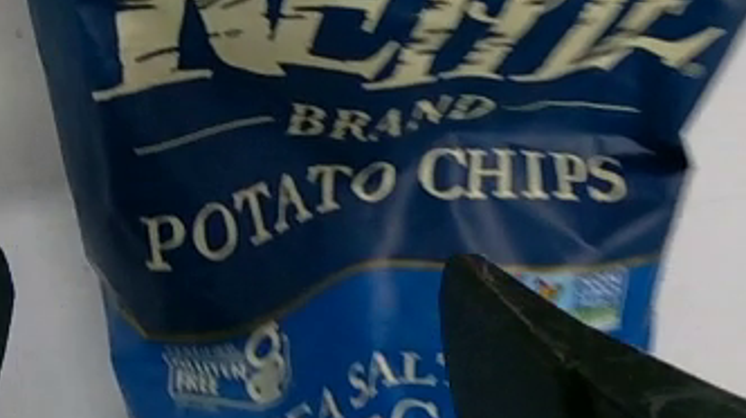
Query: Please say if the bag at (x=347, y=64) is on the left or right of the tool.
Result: Right.
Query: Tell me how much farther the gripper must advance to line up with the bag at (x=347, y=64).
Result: Around 2.6 cm.
